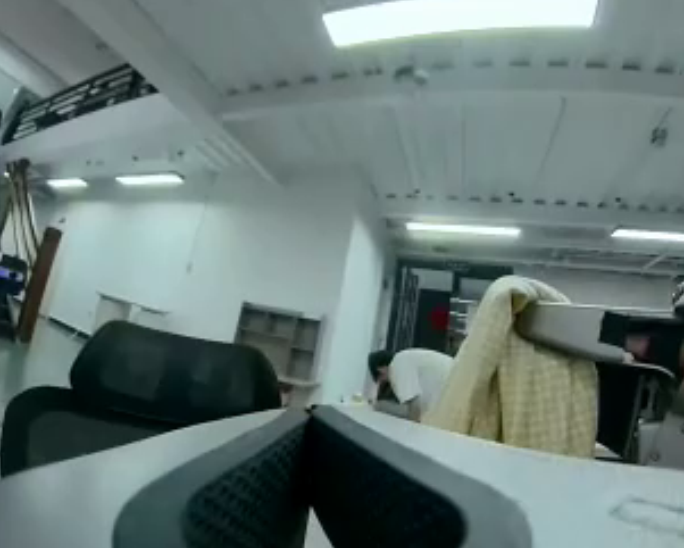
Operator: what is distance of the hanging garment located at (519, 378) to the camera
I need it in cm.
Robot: 22.0cm or so.
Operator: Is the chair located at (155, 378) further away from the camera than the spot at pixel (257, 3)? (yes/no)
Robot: no
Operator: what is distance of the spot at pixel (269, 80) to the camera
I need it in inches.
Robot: Close to 92.5in.
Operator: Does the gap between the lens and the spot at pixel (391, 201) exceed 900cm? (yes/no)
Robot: no
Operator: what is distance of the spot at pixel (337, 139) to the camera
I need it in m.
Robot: Close to 3.057m.
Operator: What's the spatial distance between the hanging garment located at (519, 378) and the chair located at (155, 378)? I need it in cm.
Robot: They're about 55.4cm apart.
